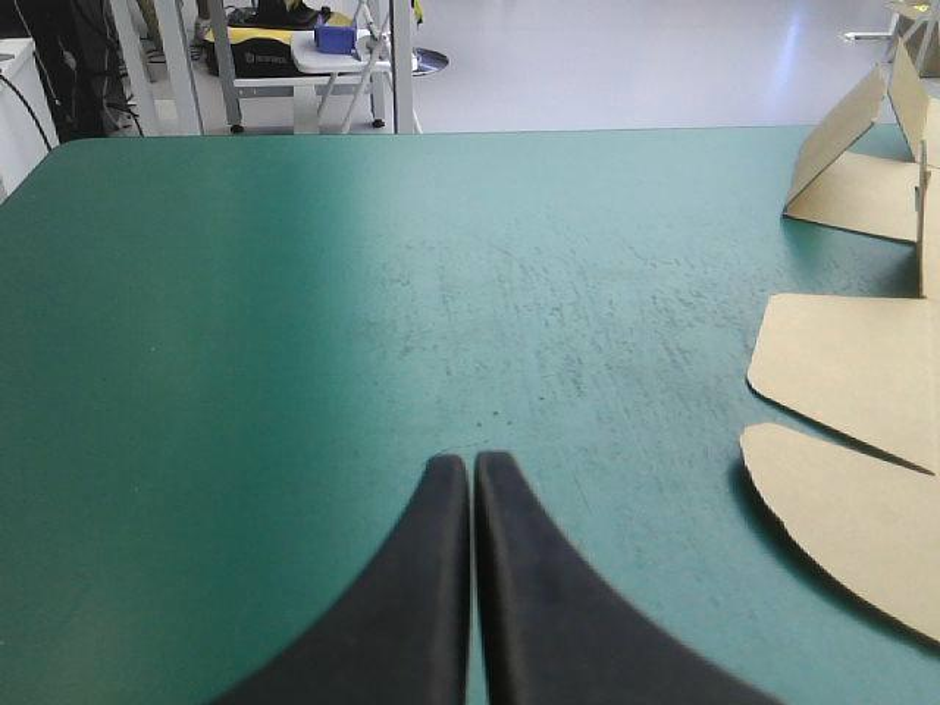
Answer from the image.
**Question:** Say the depth of the bare teal-green cover at (294,294). I need it in inches.
**Answer:** 20.1 in

**Question:** If I wanted my jaws lined up with the bare teal-green cover at (294,294), how far would I slide sideways (inches)?
**Answer:** left: 4.6 in

